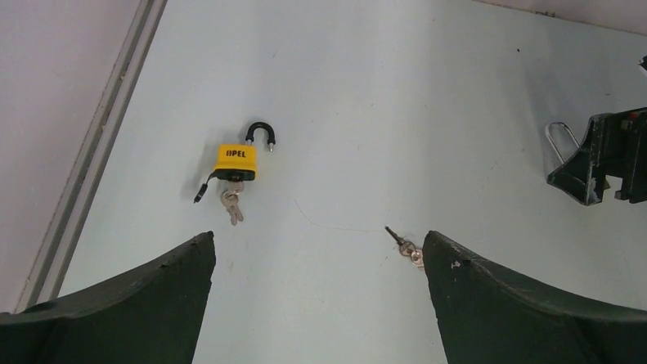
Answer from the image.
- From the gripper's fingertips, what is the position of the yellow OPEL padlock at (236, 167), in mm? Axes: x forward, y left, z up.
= (252, 96, 53)
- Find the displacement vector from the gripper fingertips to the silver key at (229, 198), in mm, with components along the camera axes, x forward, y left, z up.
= (267, 108, 17)
